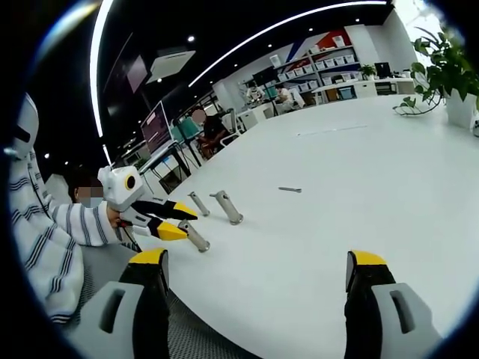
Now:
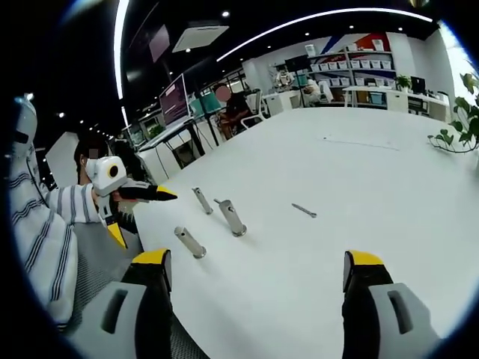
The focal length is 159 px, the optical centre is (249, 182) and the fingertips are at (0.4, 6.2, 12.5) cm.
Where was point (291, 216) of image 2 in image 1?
[280, 197]
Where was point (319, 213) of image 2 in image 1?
[303, 188]
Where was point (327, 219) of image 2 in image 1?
[312, 192]
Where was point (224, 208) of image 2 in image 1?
[220, 197]
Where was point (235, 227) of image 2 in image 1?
[232, 216]
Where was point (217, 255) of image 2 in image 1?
[219, 245]
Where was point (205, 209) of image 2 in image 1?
[202, 211]
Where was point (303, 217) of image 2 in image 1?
[291, 195]
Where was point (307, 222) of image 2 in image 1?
[295, 199]
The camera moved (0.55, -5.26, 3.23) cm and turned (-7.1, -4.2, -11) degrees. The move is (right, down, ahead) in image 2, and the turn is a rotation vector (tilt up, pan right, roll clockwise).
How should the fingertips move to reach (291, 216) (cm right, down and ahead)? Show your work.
Match in image 1: (280, 197)
Lens distortion: small
With the camera's turn undone = (280, 197) rotated by (7.1, 4.2, 11) degrees = (290, 184)
Disparity in y = 184 - 216 = -32 px
Pixels from centre = 184 - 182 = 2 px
Depth = (focal length * move down - pixels from centre * move ahead) / disparity = (159 * (-5.26) - 2 * 3.23) / (-32) = (-836.34 - 6.46) / (-32) = -842.8 / (-32) = 26.3 cm
Right of the camera ~ 7.2 cm
Down from the camera ~ 5.8 cm
From the fingertips = (right, down, depth) - fingertips = (7.2, 5.8, 26.3) - (0.4, 6.2, 12.5) = (6.8, -0.4, 13.8) cm
Between the fingers? no
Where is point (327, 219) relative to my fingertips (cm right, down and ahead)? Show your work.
Match in image 1: (312, 192)
Lens distortion: too large to triangulate
Estimated depth ~ 22.3 cm
Right of the camera ~ 12.1 cm
Down from the camera ~ 5.8 cm
From the fingertips = (right, down, depth) - fingertips = (12.1, 5.8, 22.3) - (0.4, 6.2, 12.5) = (11.7, -0.4, 9.8) cm
Between the fingers? no
